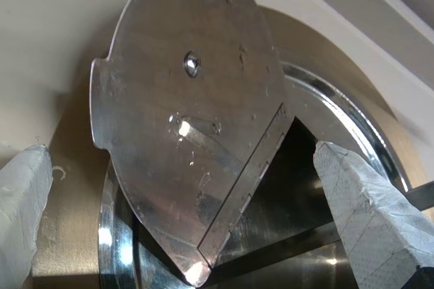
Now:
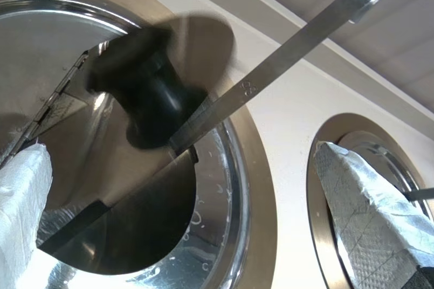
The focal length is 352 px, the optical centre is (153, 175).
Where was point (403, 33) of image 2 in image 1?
out of view
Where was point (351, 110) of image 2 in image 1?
out of view
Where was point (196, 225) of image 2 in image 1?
out of view
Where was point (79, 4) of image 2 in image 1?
[297, 66]
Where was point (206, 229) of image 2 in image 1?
out of view
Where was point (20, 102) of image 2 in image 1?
[243, 169]
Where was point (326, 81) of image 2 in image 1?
out of view
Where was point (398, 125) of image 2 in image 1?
out of view
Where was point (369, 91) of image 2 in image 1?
out of view
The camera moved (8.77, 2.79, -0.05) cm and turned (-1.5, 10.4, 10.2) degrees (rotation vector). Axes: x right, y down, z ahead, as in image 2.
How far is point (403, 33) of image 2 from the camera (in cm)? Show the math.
Match in image 1: out of view, so can't triangulate
Estimated depth ≈ 40.6 cm
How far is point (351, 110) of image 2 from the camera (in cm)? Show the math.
Match in image 1: out of view, so can't triangulate
Estimated depth ≈ 43.8 cm
